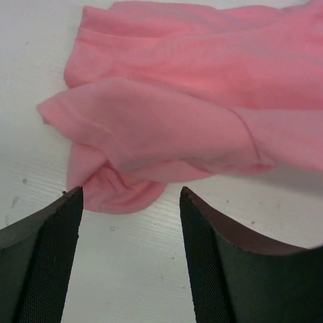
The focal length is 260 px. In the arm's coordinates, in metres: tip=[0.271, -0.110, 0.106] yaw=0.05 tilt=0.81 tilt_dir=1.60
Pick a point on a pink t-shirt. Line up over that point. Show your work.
Pink t-shirt: pixel (192, 121)
Spot straight below the gripper: (130, 189)
Gap right in the image ≈ 0.045 m
Gap up in the image ≈ 0.054 m
Image right, in the arm's axes = (cos(yaw), sin(yaw)) = (cos(0.05), sin(0.05)) = (0.999, 0.050)
Image up, in the arm's axes = (-sin(yaw), cos(yaw)) = (-0.050, 0.999)
Move = gap right × image right + gap up × image up = 0.045 × (0.999, 0.050) + 0.054 × (-0.050, 0.999) = (0.042, 0.056) m
Target = tip + move = (0.271, -0.110) + (0.042, 0.056) = (0.313, -0.054) m
Length of the move = √(0.042² + 0.056²) = 0.070 m
Lined up before the move (within 0.02 m)? 0.070 ≥ 0.02, so no
